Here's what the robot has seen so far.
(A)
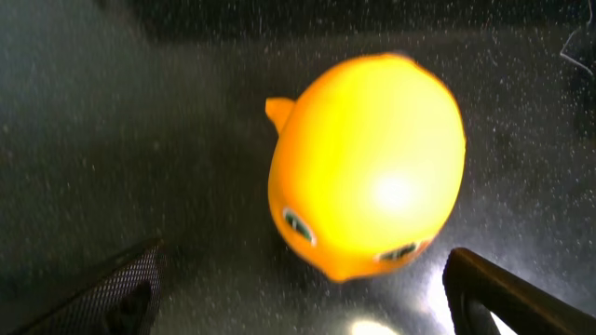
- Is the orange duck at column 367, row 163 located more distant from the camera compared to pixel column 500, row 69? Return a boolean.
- false
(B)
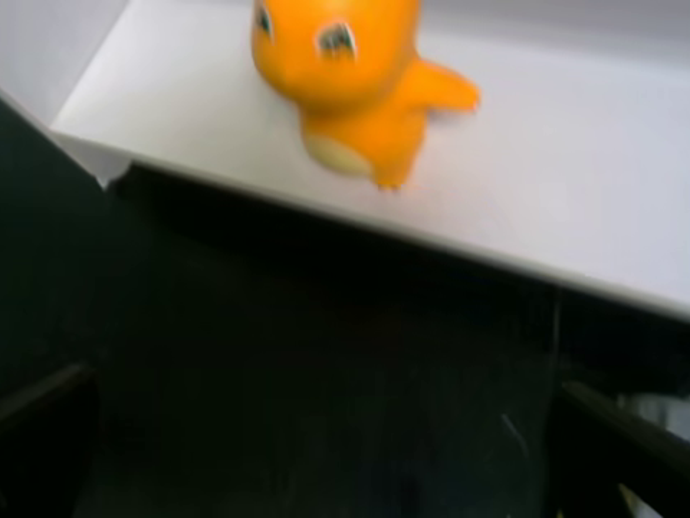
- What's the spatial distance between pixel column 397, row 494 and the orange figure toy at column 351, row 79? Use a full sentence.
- The distance separating pixel column 397, row 494 and the orange figure toy at column 351, row 79 is roughly 24.4cm.
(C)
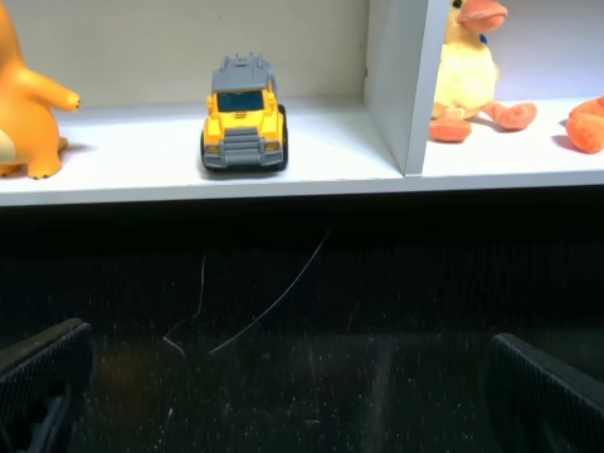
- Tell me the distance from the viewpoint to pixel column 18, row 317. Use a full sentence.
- From where the picture was taken, pixel column 18, row 317 is about 30.8cm away.
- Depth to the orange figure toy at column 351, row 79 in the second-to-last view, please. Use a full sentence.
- The orange figure toy at column 351, row 79 in the second-to-last view is at a depth of 16.9cm.
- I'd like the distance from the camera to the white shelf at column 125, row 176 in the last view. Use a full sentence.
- The estimated depth of the white shelf at column 125, row 176 in the last view from the camera is 30.2cm.
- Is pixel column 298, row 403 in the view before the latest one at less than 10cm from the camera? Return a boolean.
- false
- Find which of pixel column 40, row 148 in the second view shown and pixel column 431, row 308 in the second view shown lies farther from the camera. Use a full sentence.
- Depth comparison of pixel column 40, row 148 in the second view shown and pixel column 431, row 308 in the second view shown: the farther is pixel column 40, row 148 in the second view shown.
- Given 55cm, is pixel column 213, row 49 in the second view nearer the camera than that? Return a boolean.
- true
